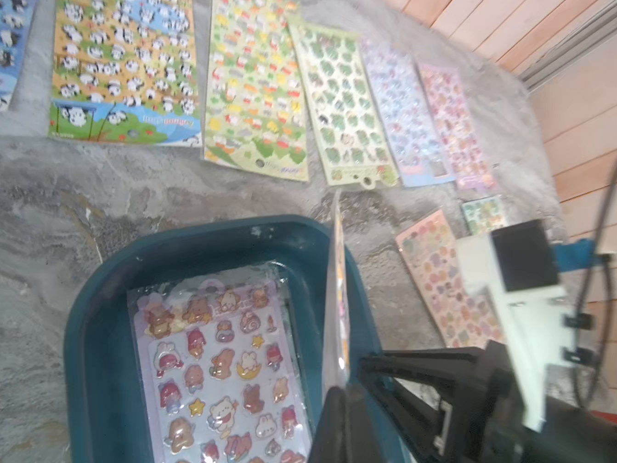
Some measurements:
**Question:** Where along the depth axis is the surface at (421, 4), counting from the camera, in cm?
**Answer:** The surface at (421, 4) sits about 46.1 cm away.

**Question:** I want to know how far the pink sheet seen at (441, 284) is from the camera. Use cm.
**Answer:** The pink sheet seen at (441, 284) sits about 33.6 cm away.

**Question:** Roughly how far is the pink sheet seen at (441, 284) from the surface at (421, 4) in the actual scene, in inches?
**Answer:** Straight line: 16.3 in.

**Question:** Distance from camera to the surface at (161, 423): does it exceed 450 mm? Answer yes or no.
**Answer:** no

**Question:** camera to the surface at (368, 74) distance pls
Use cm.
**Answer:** About 37.4 cm from the camera.

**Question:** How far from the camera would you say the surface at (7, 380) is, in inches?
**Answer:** Depth: 7.5 in.

